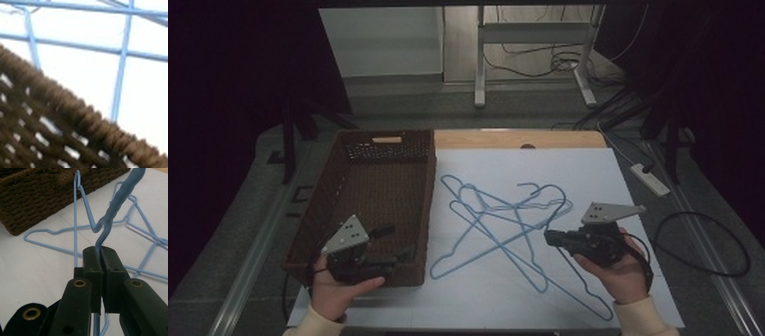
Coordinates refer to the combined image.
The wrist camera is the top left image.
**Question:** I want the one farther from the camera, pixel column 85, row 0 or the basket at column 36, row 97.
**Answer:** Pixel column 85, row 0

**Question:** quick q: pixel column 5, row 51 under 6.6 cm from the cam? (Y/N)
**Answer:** N

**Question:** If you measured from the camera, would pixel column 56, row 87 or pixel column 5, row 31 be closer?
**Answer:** Pixel column 56, row 87

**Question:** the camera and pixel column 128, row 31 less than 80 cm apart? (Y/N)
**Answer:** Y

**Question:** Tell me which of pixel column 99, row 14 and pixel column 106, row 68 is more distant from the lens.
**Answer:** Pixel column 99, row 14

